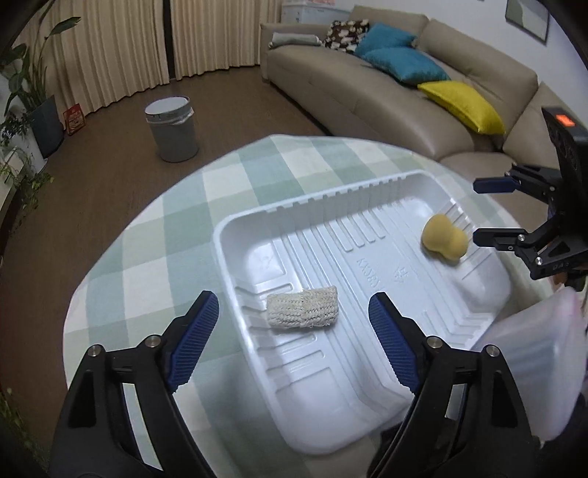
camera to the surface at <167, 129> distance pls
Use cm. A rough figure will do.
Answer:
79 centimetres
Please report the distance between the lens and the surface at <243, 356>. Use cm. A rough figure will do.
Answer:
15 centimetres
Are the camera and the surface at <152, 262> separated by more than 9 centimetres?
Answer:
yes
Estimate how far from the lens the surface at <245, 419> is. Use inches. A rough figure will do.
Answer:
5 inches
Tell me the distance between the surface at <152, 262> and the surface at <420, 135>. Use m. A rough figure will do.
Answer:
0.78 metres
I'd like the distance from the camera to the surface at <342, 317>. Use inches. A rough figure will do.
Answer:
7 inches
